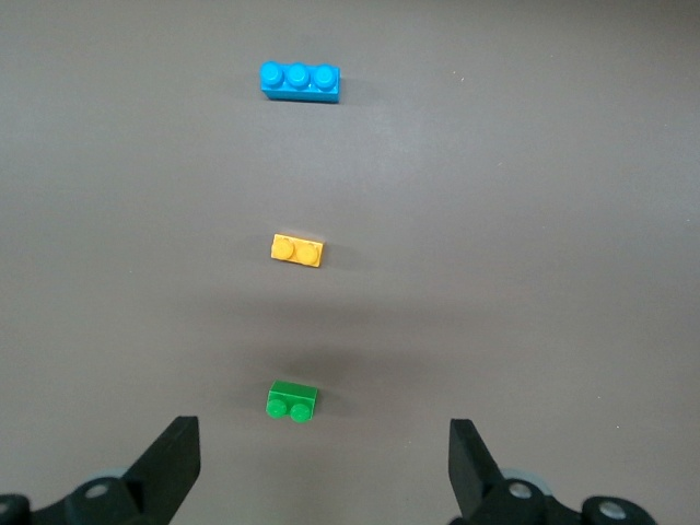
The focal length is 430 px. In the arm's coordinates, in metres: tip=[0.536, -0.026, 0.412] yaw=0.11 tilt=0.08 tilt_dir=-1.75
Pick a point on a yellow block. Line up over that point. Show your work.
Yellow block: pixel (304, 252)
Going straight down, the gripper lands at: (352, 263)
Error right in the image ~ -0.059 m
Error up in the image ~ 0.022 m
Image right, in the arm's axes = (cos(yaw), sin(yaw)) = (cos(0.11), sin(0.11)) = (0.994, 0.110)
Image up, in the arm's axes = (-sin(yaw), cos(yaw)) = (-0.110, 0.994)
Move = error right * image right + error up * image up = -0.059 * (0.994, 0.110) + 0.022 * (-0.110, 0.994) = (-0.061, 0.015) m
New position = tip + move = (0.536, -0.026) + (-0.061, 0.015) = (0.475, -0.011) m
Length of the move = sqrt((-0.061)**2 + 0.015**2) = 0.063 m
Lined up to begin with (within 0.02 m)? 0.063 >= 0.02, so no
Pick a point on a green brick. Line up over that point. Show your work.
Green brick: pixel (288, 398)
Going straight down, the gripper lands at: (352, 263)
Error right in the image ~ -0.088 m
Error up in the image ~ -0.176 m
Image right, in the arm's axes = (cos(yaw), sin(yaw)) = (cos(0.11), sin(0.11)) = (0.994, 0.110)
Image up, in the arm's axes = (-sin(yaw), cos(yaw)) = (-0.110, 0.994)
Move = error right * image right + error up * image up = -0.088 * (0.994, 0.110) + (-0.176) * (-0.110, 0.994) = (-0.068, -0.185) m
New position = tip + move = (0.536, -0.026) + (-0.068, -0.185) = (0.468, -0.211) m
Length of the move = sqrt((-0.068)**2 + (-0.185)**2) = 0.197 m
Lined up to begin with (within 0.02 m)? 0.197 >= 0.02, so no
